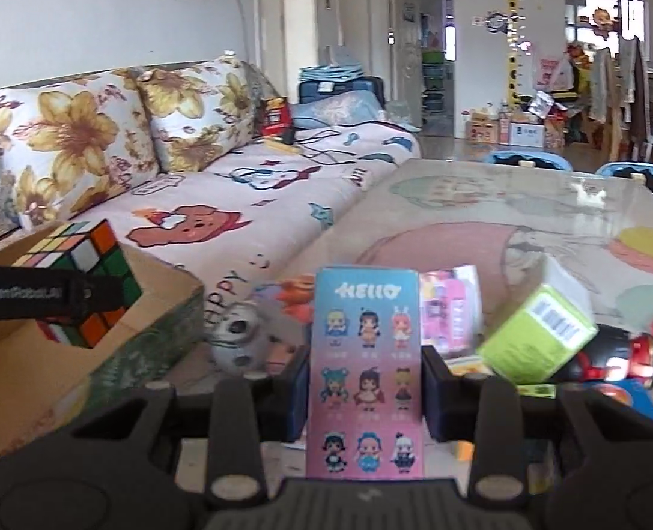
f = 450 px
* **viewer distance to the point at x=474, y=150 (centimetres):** 353.4
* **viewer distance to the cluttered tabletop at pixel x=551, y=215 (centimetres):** 59.7
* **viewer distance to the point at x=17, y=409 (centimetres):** 28.7
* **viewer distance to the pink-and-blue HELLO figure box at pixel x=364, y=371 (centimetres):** 11.9
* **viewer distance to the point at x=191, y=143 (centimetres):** 126.0
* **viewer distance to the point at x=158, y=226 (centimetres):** 89.6
